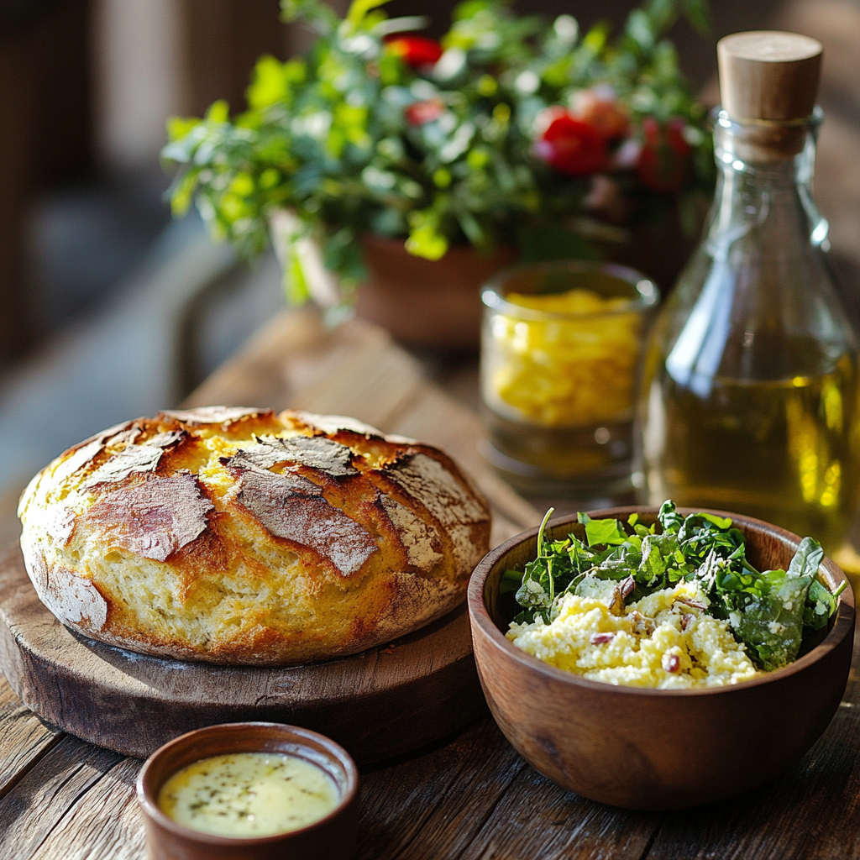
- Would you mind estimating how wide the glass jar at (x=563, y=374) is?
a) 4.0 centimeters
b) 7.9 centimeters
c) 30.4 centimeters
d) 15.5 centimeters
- b)
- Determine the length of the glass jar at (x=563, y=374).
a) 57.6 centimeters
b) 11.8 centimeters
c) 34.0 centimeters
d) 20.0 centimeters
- b)
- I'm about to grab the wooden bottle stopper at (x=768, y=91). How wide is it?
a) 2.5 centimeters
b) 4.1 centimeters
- b)
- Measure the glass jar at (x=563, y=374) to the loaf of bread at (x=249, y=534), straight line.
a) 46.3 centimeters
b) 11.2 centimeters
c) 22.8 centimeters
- c)
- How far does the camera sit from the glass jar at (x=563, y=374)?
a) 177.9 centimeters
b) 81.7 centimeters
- b)
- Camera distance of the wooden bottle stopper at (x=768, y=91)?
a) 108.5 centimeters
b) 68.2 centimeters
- b)
